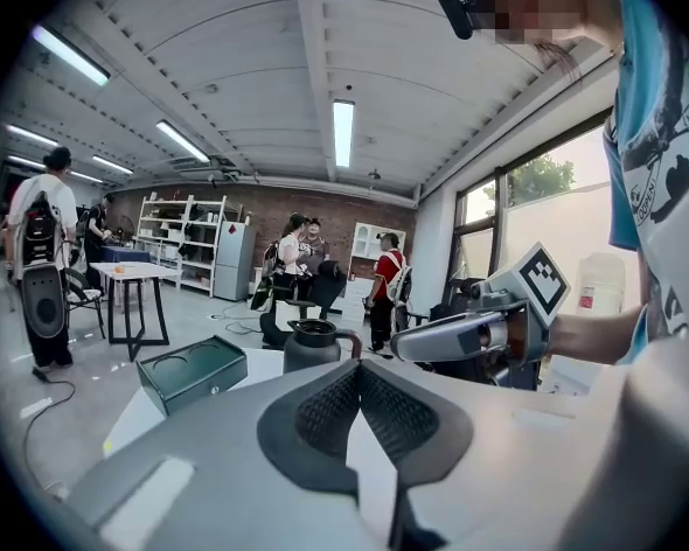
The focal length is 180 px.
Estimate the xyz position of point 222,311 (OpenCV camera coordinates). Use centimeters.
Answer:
(-191.0, 54.9, 246.4)

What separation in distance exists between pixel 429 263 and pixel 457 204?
1.077m

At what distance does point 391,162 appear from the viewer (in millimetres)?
2537

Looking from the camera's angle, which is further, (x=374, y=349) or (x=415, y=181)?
(x=415, y=181)

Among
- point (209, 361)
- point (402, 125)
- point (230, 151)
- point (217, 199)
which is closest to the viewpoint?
point (209, 361)

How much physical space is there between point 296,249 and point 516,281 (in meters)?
1.741

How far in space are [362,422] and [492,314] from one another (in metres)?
0.387

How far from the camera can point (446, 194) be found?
241.5cm

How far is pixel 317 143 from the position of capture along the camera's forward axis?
91.07 inches

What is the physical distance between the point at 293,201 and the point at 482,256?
11.308 ft

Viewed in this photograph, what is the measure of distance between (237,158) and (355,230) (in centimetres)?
267.9

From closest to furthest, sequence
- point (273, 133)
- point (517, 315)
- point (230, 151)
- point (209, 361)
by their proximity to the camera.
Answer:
point (517, 315)
point (209, 361)
point (273, 133)
point (230, 151)

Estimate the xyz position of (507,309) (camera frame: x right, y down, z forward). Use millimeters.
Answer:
(150, 32, 124)

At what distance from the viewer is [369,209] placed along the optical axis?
11.298 ft

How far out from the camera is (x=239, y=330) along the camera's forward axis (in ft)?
6.647

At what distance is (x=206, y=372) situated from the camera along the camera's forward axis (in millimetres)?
310

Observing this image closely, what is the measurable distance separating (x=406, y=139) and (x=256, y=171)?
3.089 meters

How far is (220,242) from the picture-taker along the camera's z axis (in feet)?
9.466

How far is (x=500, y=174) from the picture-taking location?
4.853 feet

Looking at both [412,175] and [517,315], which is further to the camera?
[412,175]

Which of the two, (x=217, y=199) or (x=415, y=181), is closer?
(x=415, y=181)

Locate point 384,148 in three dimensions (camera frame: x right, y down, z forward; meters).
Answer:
(0.560, -1.857, 2.213)

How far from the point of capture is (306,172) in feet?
10.749
